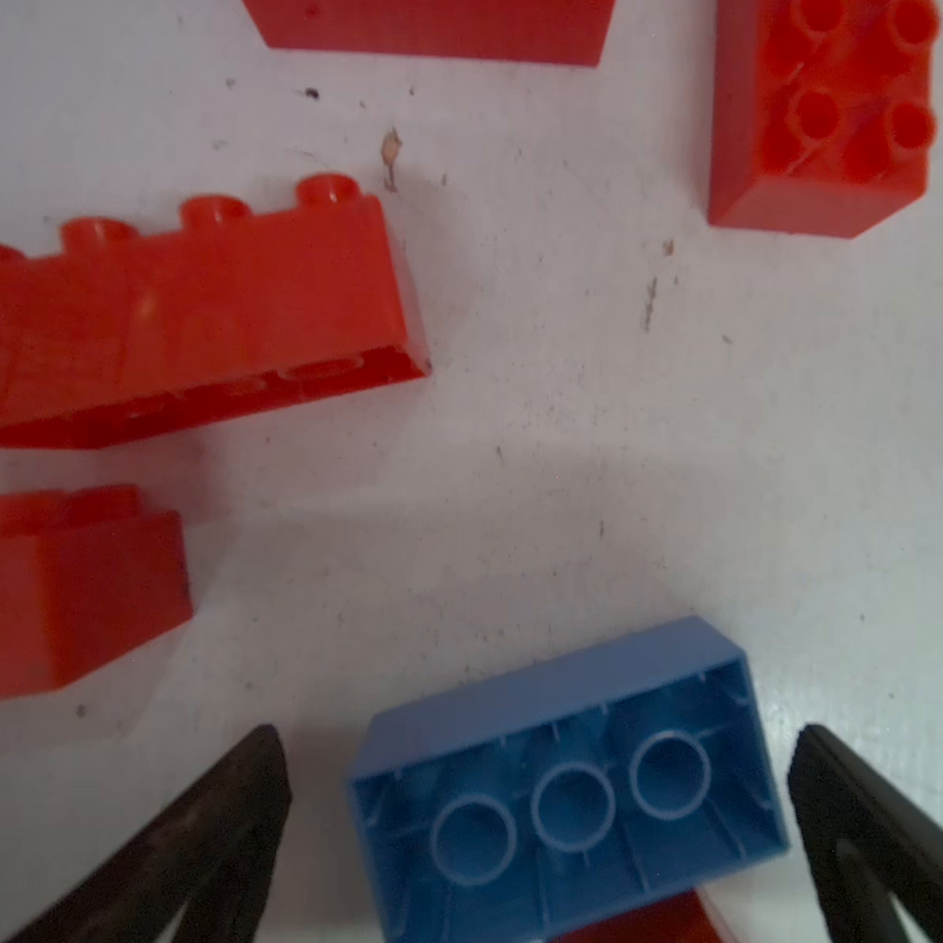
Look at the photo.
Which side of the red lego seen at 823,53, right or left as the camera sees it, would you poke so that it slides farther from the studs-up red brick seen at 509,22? left
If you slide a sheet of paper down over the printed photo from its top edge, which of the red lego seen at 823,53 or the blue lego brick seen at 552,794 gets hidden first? the red lego
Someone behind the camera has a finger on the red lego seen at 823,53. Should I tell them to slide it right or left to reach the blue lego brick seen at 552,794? left
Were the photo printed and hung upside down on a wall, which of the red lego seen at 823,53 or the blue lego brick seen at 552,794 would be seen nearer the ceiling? the blue lego brick
